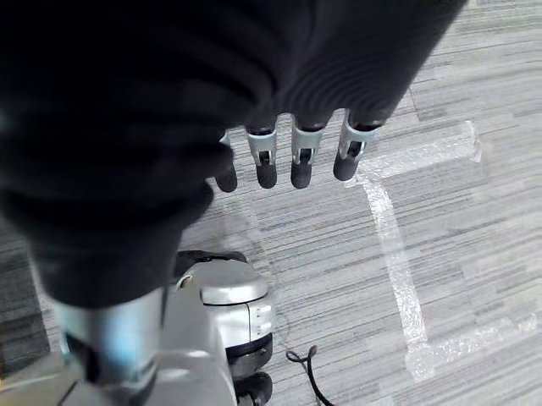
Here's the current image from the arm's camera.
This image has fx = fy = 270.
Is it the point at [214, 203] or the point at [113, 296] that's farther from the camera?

The point at [214, 203]

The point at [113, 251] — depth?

9.0 cm

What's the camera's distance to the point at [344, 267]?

69.5 cm

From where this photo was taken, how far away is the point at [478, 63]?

76.6 cm

